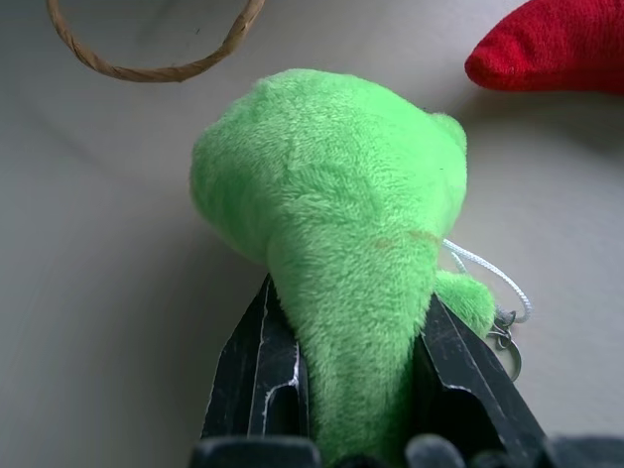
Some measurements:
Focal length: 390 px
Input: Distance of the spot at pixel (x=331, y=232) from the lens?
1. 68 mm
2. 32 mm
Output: 1
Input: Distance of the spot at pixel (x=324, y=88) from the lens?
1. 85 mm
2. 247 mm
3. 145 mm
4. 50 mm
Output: 1
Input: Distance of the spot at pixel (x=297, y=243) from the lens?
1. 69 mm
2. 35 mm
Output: 1
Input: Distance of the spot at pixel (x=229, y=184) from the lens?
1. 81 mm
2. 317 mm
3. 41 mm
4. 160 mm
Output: 1
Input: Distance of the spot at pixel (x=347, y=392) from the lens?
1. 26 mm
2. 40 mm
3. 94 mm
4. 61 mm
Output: 4
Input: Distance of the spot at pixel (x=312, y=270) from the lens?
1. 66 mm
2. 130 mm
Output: 1
